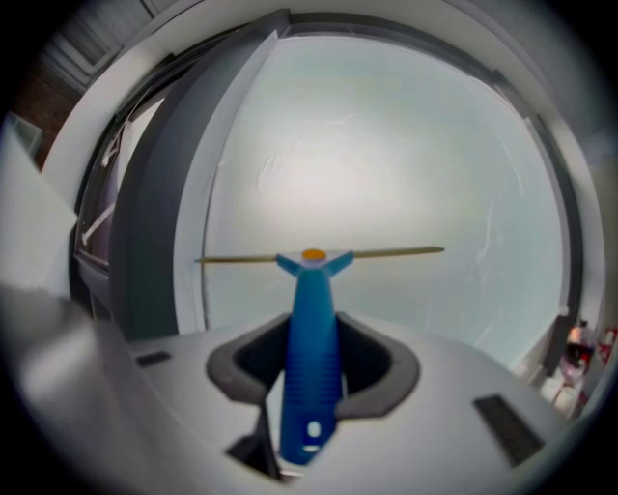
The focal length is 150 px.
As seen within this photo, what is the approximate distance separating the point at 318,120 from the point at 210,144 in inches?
7.47

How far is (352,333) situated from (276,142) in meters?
0.270

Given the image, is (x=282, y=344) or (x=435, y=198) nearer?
(x=282, y=344)

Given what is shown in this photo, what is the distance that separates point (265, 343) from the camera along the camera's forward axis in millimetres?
68

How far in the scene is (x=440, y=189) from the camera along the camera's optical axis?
0.608 feet

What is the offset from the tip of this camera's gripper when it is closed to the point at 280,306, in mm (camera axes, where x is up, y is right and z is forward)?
(-32, -37, 77)

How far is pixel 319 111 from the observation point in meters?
0.211

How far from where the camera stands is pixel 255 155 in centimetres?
20.7

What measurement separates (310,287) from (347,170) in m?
0.175

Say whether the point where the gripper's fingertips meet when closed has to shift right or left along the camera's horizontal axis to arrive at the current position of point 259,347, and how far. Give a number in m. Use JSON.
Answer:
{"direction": "left", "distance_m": 0.021}

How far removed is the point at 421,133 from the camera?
0.646ft

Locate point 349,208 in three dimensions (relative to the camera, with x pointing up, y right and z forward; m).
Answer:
(0.048, 0.049, 0.190)

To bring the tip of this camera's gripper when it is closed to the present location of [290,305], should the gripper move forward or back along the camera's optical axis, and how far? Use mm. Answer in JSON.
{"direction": "forward", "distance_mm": 77}

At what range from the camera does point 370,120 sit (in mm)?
204

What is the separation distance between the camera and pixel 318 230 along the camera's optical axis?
18.9 centimetres

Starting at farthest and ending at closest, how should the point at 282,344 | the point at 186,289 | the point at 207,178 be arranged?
the point at 207,178, the point at 186,289, the point at 282,344

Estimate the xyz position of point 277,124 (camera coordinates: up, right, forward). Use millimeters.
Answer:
(215, -64, 213)

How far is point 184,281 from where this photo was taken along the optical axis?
0.166 meters

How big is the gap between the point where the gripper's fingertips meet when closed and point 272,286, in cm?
9.4

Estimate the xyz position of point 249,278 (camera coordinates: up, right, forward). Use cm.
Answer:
(-4.9, -8.9, 19.0)

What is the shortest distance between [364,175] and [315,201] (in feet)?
0.274

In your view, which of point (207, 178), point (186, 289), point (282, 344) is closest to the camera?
point (282, 344)

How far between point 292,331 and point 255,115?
0.354m

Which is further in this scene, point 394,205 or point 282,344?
point 394,205

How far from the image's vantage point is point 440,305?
6.70 inches

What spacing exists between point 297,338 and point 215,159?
29.1 centimetres
